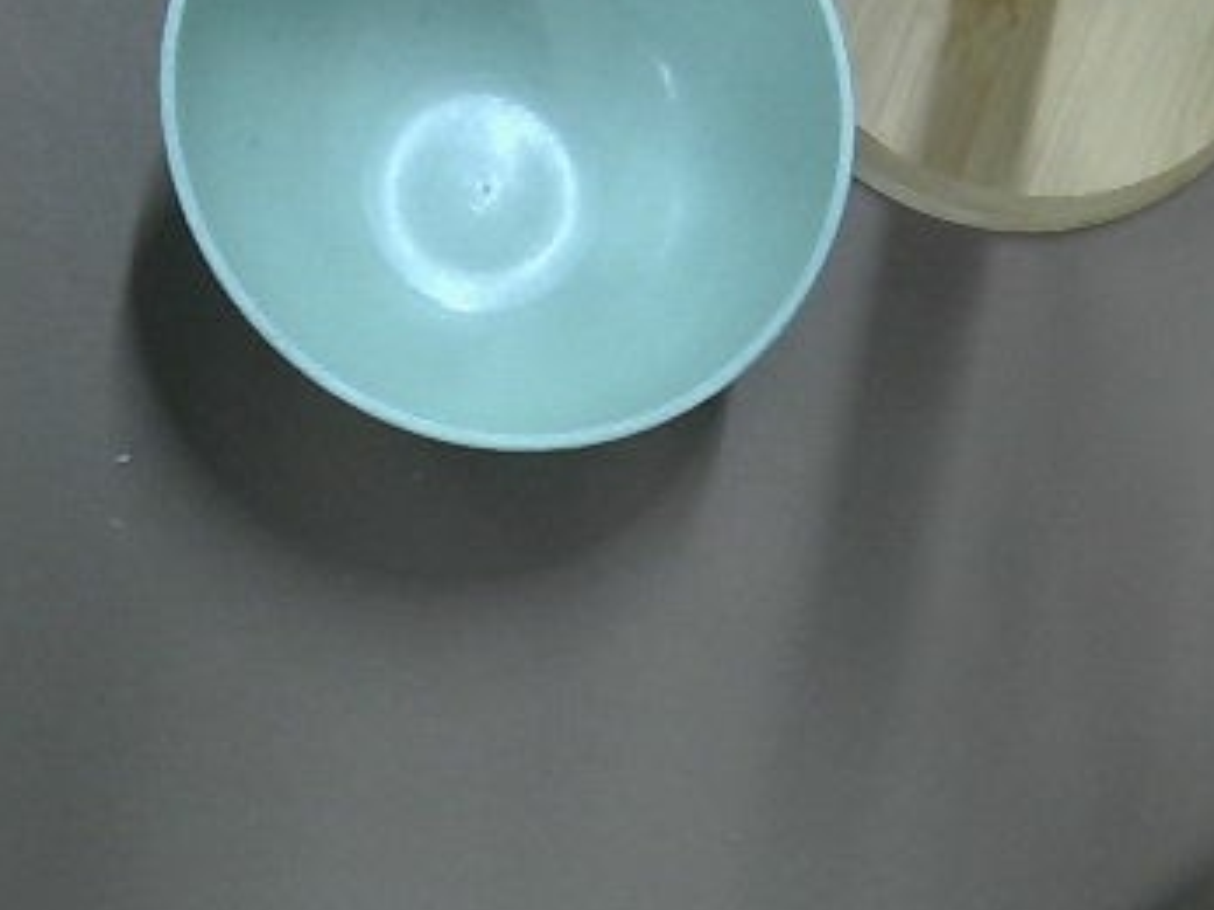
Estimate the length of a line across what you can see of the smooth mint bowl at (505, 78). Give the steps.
Real size ≈ 13.5 cm
Opposite edges: (166, 133), (851, 133)
Apparent size = 851 − 166 = 685 px
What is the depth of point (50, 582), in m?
0.349
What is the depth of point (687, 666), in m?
0.369
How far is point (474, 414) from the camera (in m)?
0.329
